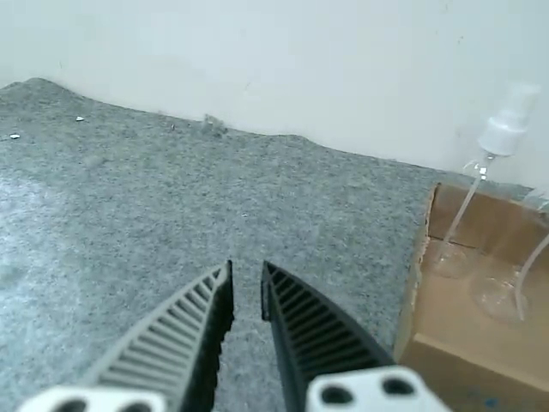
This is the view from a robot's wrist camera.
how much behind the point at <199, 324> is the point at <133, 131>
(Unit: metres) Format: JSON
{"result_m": 0.409}
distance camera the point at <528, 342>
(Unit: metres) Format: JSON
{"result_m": 0.321}
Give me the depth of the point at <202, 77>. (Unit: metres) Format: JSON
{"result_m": 0.580}
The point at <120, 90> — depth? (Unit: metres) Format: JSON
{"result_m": 0.630}
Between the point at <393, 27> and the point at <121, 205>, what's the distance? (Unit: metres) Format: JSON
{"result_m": 0.371}
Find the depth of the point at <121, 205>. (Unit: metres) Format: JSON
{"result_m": 0.405}
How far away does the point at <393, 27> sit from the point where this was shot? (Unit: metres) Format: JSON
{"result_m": 0.459}
